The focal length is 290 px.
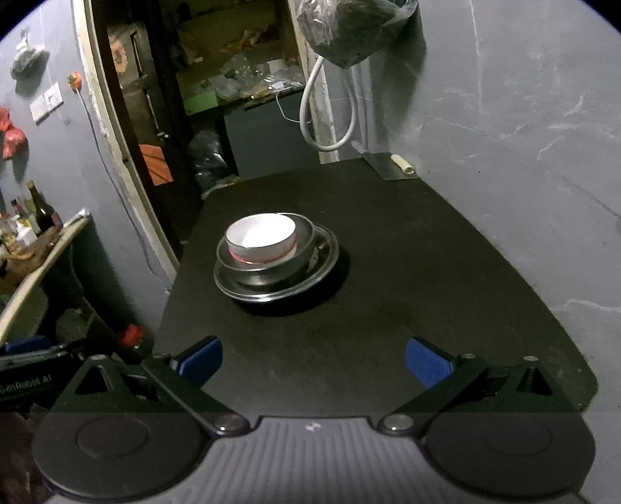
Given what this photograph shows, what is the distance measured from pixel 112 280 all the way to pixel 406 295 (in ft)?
4.157

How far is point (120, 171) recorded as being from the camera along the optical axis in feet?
2.697

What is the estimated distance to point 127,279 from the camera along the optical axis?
42.80 inches

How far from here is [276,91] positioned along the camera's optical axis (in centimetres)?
119.6

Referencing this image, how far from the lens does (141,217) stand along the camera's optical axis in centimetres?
95.0

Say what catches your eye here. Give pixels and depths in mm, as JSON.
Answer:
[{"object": "white bowl", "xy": [261, 237], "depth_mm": 335}, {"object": "steel bowl", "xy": [306, 248], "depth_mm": 335}, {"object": "pale handle", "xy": [401, 163], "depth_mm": 604}, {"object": "steel plate", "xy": [322, 268], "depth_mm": 342}, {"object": "black table", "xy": [388, 271], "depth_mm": 363}]

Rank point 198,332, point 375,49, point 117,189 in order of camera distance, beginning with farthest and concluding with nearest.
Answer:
point 117,189 → point 375,49 → point 198,332

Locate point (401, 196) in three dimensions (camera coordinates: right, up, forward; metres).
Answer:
(0.162, 0.135, 0.512)

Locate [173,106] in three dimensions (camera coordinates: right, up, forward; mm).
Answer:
(-921, 1059, 1489)

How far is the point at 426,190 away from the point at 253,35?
6.252 ft

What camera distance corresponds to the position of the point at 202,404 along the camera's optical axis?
0.202 feet

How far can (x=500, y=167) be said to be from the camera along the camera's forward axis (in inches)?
12.17

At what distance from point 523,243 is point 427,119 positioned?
30.0cm

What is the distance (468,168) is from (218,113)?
6.357 feet

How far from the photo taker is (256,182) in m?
0.685

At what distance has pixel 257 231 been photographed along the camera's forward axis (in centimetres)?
34.8

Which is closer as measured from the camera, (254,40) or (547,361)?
(547,361)

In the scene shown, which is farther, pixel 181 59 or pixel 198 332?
pixel 181 59
